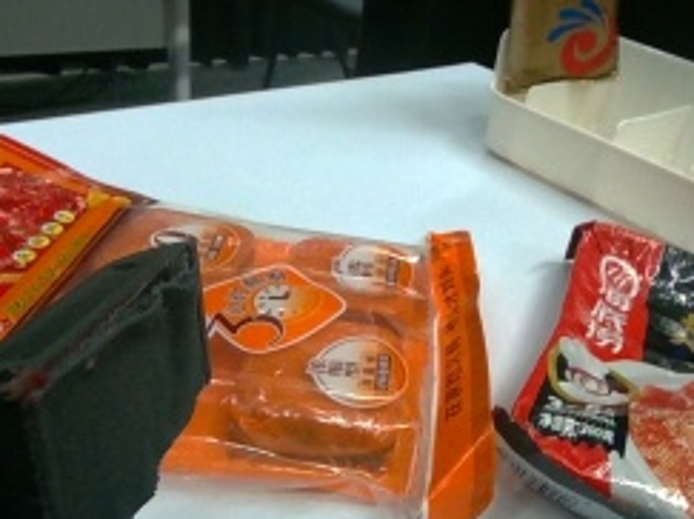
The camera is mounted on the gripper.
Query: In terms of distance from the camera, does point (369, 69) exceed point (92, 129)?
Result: Yes.
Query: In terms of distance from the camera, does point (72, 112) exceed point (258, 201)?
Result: Yes.
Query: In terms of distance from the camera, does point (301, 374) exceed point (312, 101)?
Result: No.
